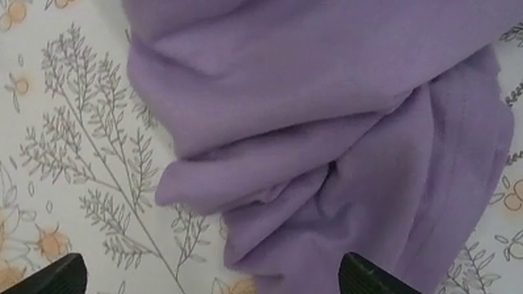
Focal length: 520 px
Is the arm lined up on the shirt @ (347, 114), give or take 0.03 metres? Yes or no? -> No.
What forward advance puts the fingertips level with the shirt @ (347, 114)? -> About 5.5 centimetres.
